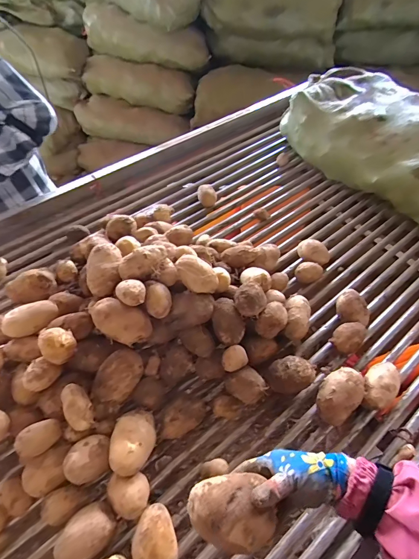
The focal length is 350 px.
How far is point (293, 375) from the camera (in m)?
0.619
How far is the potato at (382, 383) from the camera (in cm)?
64.2
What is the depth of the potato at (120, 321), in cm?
60.7
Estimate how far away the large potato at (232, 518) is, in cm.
41.2
